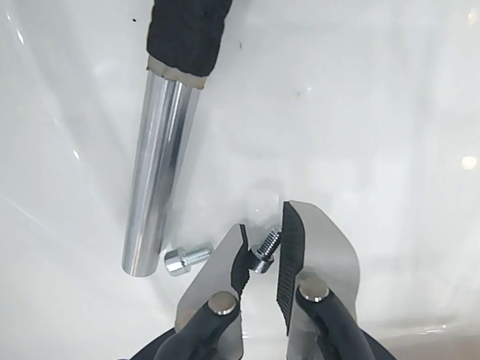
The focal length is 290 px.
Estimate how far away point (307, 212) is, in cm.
11.5
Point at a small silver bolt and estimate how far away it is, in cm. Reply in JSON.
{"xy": [261, 254], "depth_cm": 13.3}
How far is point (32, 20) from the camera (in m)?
0.089
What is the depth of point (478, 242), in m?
0.135
